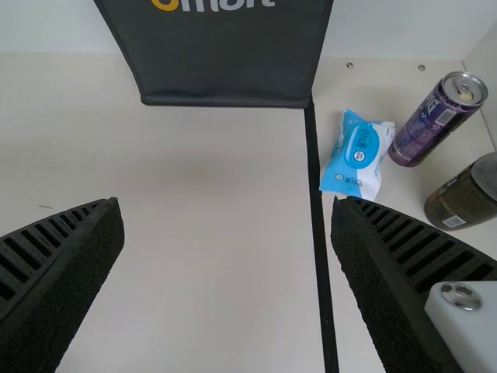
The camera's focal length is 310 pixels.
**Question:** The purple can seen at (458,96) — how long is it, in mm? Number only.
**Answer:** 156

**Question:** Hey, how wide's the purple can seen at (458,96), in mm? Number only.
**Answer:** 53

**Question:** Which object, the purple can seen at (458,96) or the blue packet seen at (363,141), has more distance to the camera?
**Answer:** blue packet

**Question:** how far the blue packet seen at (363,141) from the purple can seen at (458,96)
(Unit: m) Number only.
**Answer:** 0.126

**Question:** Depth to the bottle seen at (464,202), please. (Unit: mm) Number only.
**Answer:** 379

